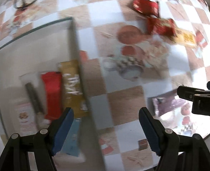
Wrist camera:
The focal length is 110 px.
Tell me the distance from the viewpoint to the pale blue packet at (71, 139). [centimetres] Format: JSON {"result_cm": 16.8}
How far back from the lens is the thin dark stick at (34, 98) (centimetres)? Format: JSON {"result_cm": 17.1}
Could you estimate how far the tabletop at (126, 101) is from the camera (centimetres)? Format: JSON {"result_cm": 18.8}
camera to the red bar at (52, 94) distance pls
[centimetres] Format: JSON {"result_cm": 16.8}
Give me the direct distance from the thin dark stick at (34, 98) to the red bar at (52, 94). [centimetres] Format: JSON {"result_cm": 4.3}
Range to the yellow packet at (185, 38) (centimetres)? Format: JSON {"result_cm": 17.5}
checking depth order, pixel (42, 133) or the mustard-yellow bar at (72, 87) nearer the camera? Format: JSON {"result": "pixel (42, 133)"}
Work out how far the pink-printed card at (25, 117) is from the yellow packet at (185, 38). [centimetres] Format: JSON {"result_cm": 36.5}
